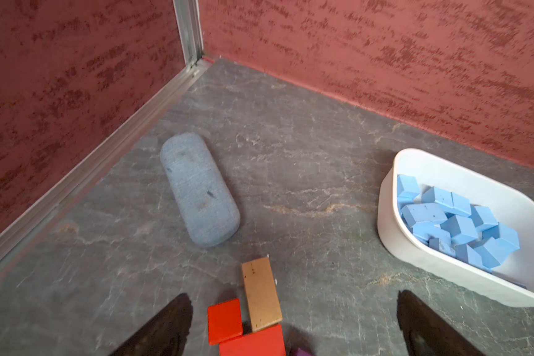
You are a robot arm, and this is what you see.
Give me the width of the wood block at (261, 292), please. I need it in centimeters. 3.0
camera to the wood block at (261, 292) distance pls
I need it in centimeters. 20.8
